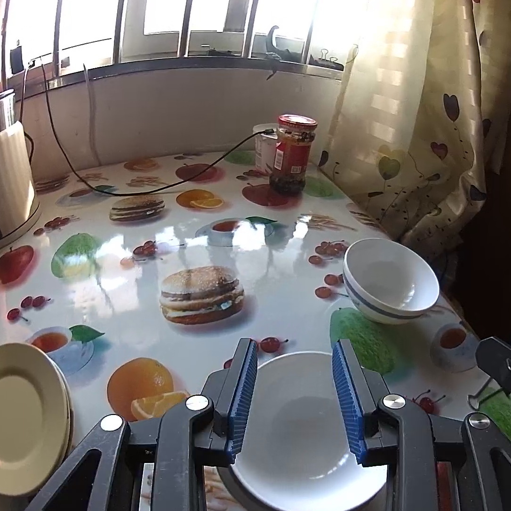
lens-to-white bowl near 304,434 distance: 18 cm
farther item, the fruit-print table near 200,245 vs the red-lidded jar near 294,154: the red-lidded jar
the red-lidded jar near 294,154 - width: 6 cm
